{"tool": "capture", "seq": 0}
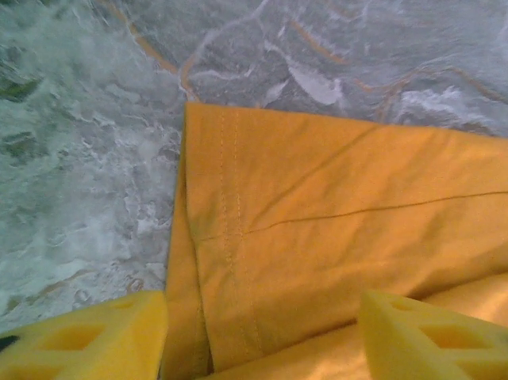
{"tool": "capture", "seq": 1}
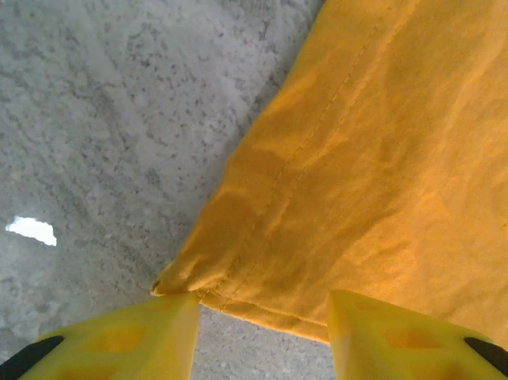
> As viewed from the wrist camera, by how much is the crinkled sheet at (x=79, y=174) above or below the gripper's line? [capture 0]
0.023m up
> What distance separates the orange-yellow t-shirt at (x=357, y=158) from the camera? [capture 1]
0.093m
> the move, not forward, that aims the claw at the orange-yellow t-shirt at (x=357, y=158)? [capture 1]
0.028m to the right / 0.040m up
